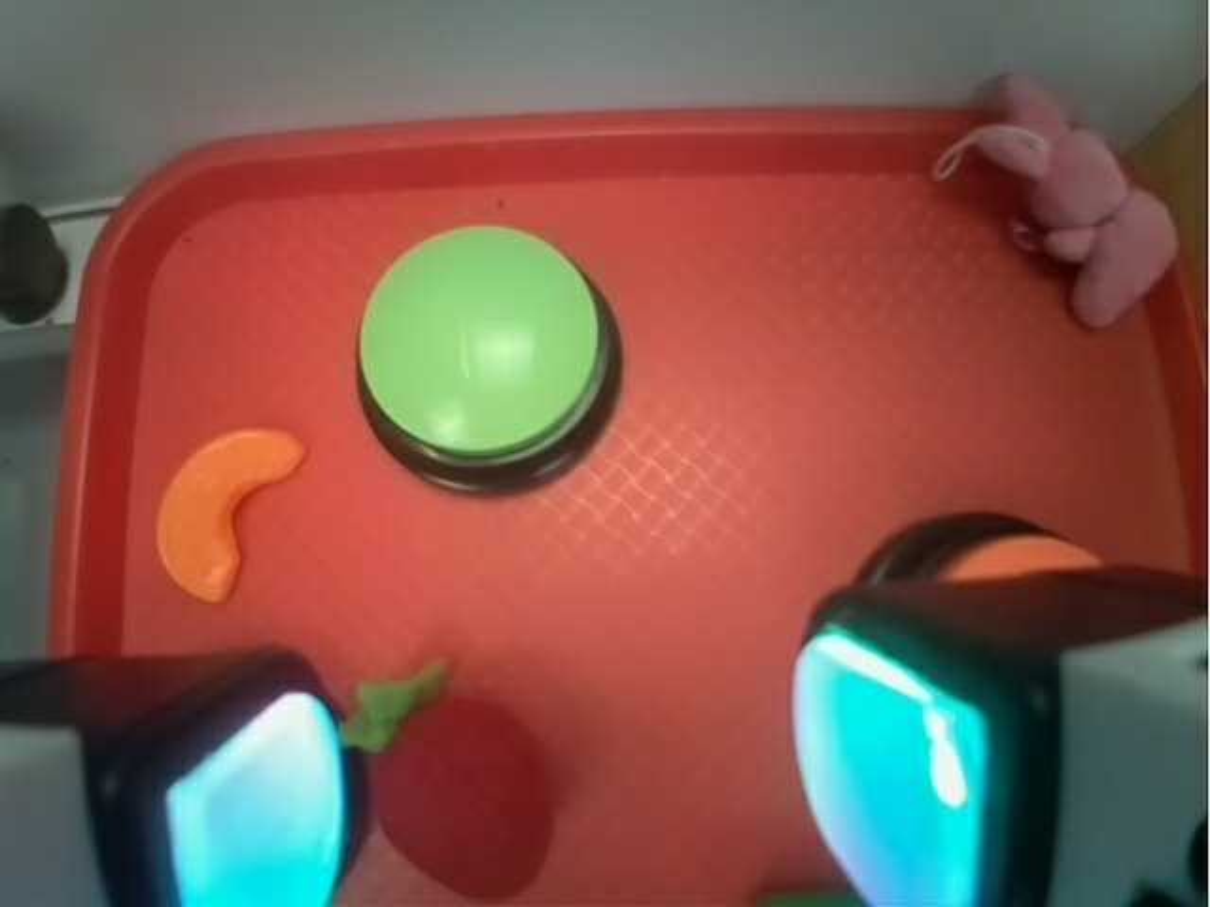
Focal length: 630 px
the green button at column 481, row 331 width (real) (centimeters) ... 7
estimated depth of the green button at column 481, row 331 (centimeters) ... 18
